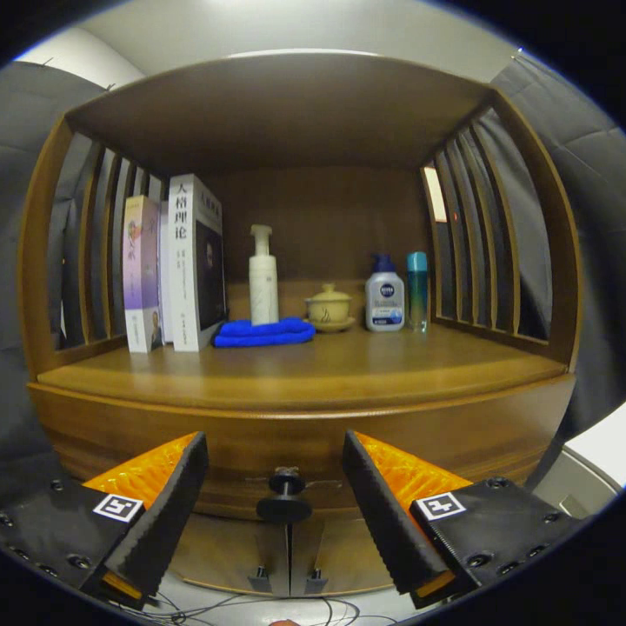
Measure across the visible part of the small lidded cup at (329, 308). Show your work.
Real size ≈ 7.2 cm
Opposite edges: (307, 310), (352, 306)
Apparent size = √((352 − 307)² + (310 − 306)²) = 45 px
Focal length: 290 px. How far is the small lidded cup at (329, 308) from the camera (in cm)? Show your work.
Distance = focal length × real size / apparent size = 290 × 7.2 / 45 = 46.4 cm
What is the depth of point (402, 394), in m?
0.184
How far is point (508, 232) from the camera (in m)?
0.240
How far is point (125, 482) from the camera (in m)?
0.083
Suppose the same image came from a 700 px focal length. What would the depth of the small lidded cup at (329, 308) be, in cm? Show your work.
Distance = focal length × real size / apparent size = 700 × 7.2 / 45 = 112.0 cm
